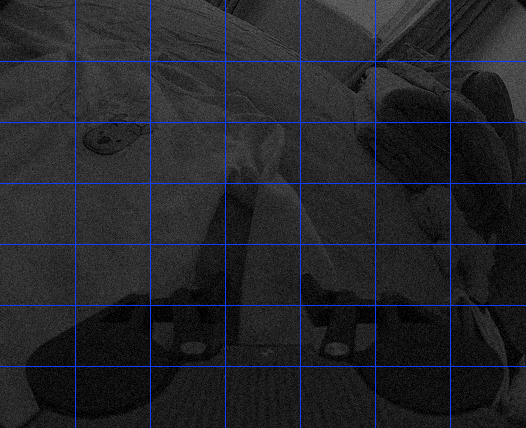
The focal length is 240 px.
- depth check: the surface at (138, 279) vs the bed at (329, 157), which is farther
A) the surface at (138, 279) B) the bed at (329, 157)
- B
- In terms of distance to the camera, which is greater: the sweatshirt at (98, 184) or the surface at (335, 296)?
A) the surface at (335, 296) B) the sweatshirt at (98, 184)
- B
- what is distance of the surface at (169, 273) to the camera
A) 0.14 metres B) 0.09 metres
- A
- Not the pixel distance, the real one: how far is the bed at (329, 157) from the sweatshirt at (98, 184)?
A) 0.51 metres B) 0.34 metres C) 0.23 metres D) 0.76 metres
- B
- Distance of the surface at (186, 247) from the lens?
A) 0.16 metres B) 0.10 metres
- A
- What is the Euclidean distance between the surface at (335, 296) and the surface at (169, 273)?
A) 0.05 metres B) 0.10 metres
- B
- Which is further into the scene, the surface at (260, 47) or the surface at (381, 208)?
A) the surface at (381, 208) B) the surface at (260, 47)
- B
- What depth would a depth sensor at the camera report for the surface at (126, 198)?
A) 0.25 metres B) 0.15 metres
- B
